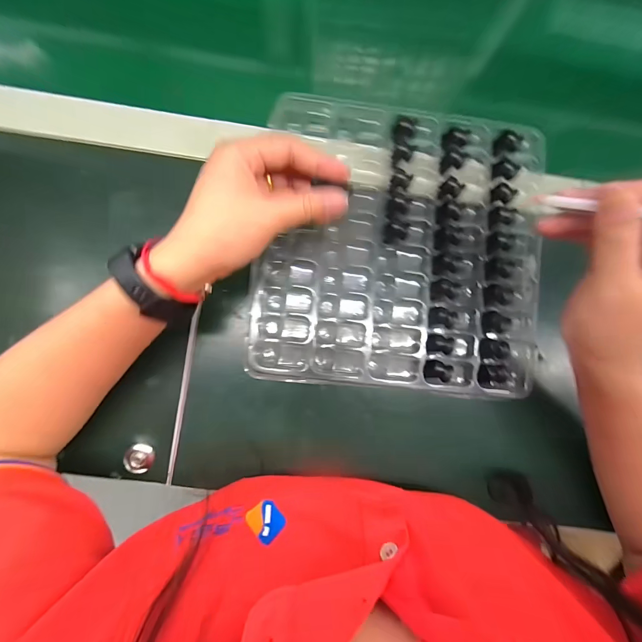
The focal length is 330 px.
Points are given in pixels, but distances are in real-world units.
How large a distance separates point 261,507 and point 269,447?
0.270ft

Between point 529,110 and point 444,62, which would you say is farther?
point 529,110

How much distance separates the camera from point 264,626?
139 millimetres

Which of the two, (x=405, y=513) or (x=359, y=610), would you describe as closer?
(x=359, y=610)

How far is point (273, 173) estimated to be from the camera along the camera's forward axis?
0.22 m

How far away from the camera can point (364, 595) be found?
164 mm

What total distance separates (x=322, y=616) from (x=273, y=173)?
0.24 metres

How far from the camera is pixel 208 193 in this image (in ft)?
0.68

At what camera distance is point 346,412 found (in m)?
0.31

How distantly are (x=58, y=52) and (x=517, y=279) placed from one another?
100.8 cm

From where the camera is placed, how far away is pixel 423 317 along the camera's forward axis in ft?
0.97

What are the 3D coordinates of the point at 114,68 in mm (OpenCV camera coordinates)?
(-500, -612, 807)

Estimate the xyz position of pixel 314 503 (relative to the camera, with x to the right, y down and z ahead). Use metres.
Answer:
(-0.004, 0.131, 0.239)

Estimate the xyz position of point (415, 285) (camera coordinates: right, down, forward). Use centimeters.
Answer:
(8.6, -3.3, 30.2)

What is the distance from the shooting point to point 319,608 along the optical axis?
6.00 inches

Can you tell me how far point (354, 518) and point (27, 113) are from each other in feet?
1.60

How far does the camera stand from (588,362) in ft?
0.76

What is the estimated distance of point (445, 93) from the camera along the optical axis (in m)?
0.51

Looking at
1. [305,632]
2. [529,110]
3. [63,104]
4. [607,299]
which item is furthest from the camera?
[529,110]

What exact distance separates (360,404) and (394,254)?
144 mm

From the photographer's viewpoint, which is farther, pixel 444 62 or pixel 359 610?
pixel 444 62

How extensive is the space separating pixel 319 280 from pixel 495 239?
16.8 centimetres

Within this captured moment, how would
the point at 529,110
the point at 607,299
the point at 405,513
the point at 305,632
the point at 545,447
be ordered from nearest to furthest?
the point at 305,632
the point at 607,299
the point at 405,513
the point at 545,447
the point at 529,110
